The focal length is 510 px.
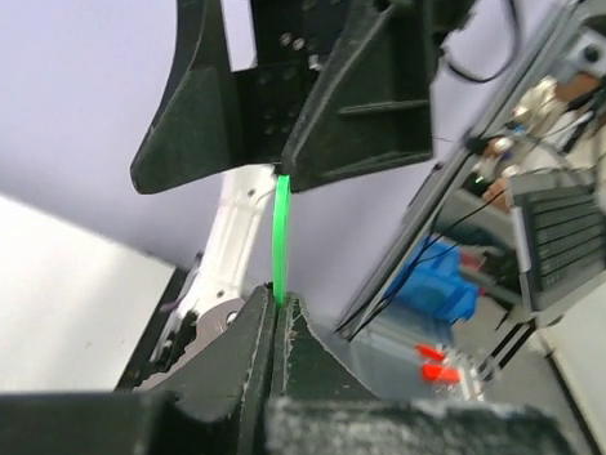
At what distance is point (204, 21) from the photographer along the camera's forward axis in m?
0.244

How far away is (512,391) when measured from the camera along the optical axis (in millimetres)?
2406

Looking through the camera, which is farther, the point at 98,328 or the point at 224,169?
the point at 98,328

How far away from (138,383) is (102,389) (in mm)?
46

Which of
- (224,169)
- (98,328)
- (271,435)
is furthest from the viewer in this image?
(98,328)

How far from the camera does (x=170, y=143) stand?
225 millimetres

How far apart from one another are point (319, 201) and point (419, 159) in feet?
1.963

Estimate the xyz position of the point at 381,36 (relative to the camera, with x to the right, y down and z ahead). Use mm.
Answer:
(31, -76, 204)

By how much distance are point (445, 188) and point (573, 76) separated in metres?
0.216

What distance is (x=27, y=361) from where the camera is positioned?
0.594 meters

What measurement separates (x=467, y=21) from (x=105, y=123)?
2.081 ft

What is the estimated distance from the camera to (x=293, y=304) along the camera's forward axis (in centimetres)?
12.6

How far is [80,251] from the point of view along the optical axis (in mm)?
780

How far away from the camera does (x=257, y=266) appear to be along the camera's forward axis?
0.884 meters

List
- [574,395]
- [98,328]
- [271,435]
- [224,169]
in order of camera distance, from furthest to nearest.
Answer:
[574,395], [98,328], [224,169], [271,435]

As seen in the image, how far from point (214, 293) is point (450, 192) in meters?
0.391

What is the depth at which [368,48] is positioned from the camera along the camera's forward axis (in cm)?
19.5

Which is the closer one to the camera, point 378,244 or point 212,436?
point 212,436

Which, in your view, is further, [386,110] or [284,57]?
[284,57]

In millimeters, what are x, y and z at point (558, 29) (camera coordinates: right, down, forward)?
(315, -244, 629)

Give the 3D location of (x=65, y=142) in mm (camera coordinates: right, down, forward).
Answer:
(-377, -135, 798)

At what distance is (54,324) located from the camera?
0.652m

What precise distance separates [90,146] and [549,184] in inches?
27.01
